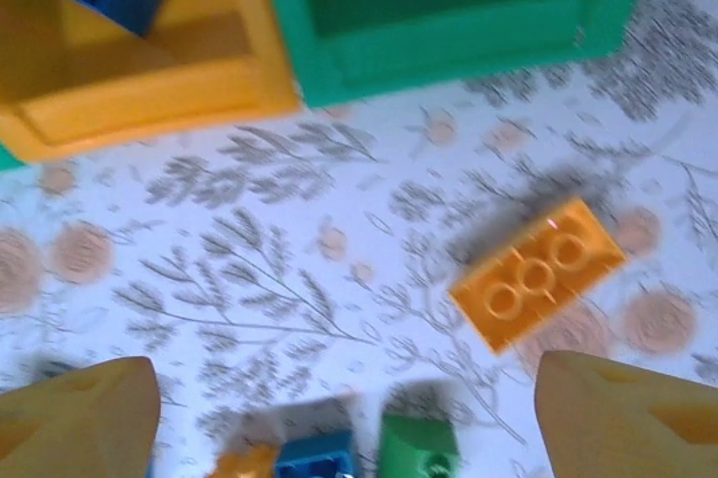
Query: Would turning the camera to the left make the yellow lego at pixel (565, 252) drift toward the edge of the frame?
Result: yes
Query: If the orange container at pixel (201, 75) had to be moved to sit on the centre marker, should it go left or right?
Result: right
